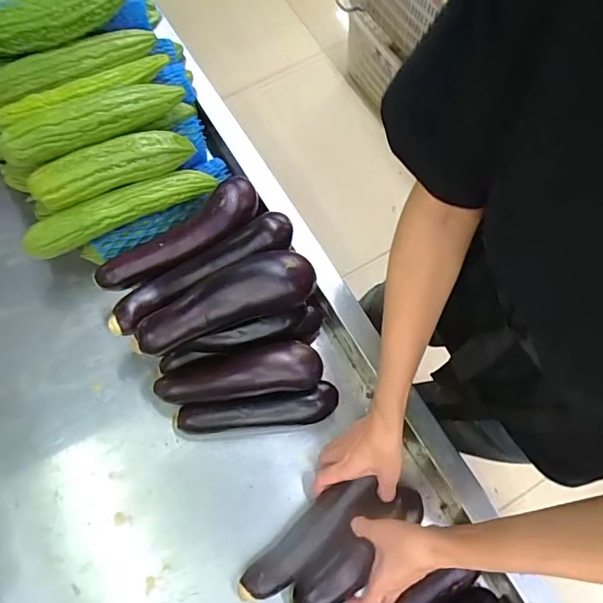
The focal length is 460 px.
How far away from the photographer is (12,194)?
69.6cm

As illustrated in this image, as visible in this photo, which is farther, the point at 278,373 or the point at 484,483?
the point at 484,483

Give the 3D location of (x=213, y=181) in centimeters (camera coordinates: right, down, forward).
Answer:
(-12.3, -16.9, 64.8)

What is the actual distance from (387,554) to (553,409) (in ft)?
0.733

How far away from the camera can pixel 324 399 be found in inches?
23.21

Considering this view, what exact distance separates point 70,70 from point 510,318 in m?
0.620

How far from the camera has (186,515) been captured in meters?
0.575

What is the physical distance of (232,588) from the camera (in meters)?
0.559

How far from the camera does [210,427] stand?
1.914 feet

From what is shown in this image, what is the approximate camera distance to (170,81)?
0.667 metres

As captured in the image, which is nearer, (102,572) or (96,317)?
(102,572)

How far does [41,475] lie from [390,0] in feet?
4.562

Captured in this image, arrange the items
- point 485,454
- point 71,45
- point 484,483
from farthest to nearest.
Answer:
point 484,483 > point 485,454 > point 71,45

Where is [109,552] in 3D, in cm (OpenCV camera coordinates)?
(-23.0, 30.2, 55.3)

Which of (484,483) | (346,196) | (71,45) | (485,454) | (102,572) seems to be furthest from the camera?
(346,196)

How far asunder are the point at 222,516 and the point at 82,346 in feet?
0.973

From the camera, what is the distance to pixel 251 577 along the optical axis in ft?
1.740

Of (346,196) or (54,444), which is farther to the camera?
(346,196)

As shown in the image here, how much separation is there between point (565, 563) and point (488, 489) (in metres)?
1.048

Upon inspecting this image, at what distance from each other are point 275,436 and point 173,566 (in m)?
0.193

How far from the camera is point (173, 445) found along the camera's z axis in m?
0.597

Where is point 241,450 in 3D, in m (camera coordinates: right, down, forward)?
(-0.078, 0.194, 0.601)

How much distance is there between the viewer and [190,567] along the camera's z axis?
55.8 cm
